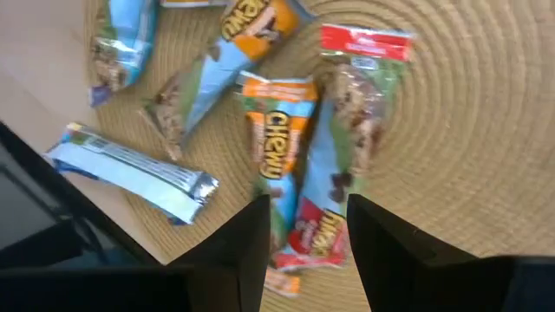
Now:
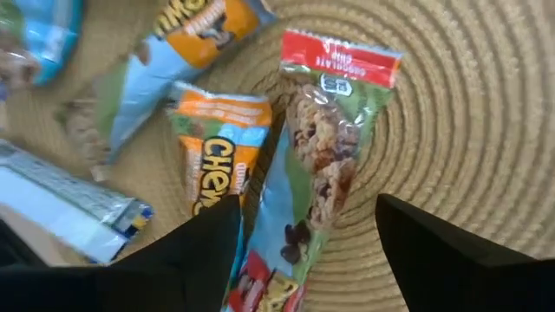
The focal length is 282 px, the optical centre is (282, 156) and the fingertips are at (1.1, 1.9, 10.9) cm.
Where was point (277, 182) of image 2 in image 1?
[322, 143]
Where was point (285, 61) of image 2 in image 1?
[325, 49]
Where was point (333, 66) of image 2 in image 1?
[360, 48]
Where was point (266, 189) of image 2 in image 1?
[313, 150]
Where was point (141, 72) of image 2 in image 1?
[213, 67]
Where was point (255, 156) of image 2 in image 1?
[305, 124]
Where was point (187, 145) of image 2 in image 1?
[253, 118]
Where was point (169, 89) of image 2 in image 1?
[235, 78]
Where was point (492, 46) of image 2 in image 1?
[483, 20]
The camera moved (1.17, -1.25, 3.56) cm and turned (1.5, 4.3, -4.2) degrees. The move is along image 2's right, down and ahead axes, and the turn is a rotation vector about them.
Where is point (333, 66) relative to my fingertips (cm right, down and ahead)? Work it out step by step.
Match in image 1: (360, 48)
Lens distortion: small
Corrected for the turn = (360, 48) rotated by (-1.5, -4.3, 4.2) degrees = (344, 63)
Parallax in x = 344 − 333 = 11 px
Pixels from centre = 344 − 282 = 62 px
Depth = (focal length × move right − pixels from centre × move ahead) ÷ parallax = (282 × 1.17 − 62 × 3.56) ÷ 11 = (329.94 − 220.72) ÷ 11 = 109.22 ÷ 11 = 9.9 cm
Right of the camera = (x − centre x) × depth ÷ focal length = (333 − 282) × 9.9 ÷ 282 = 1.8 cm
Down from the camera = (y − centre y) × depth ÷ focal length = (66 − 156) × 9.9 ÷ 282 = -3.2 cm
Offset = (right, down, depth) − fingertips = (1.8, -3.2, 9.9) − (1.1, 1.9, 10.9) = (0.7, -5.1, -1.0) cm
Between the fingers? no
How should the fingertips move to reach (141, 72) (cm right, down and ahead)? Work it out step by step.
Match in image 1: (213, 67)
Lens distortion: small
Corrected for the turn = (213, 67) rotated by (-1.5, -4.3, 4.2) degrees = (197, 68)
Parallax in x = 197 − 141 = 56 px
Pixels from centre = 197 − 282 = -85 px
Depth = (focal length × move right − pixels from centre × move ahead) ÷ parallax = (282 × 1.17 − (-85) × 3.56) ÷ 56 = (329.94 − (-302.6)) ÷ 56 = 632.54 ÷ 56 = 11.3 cm
Right of the camera = (x − centre x) × depth ÷ focal length = (141 − 282) × 11.3 ÷ 282 = -5.7 cm
Down from the camera = (y − centre y) × depth ÷ focal length = (72 − 156) × 11.3 ÷ 282 = -3.4 cm
Offset = (right, down, depth) − fingertips = (-5.7, -3.4, 11.3) − (1.1, 1.9, 10.9) = (-6.8, -5.3, 0.4) cm
Between the fingers? no
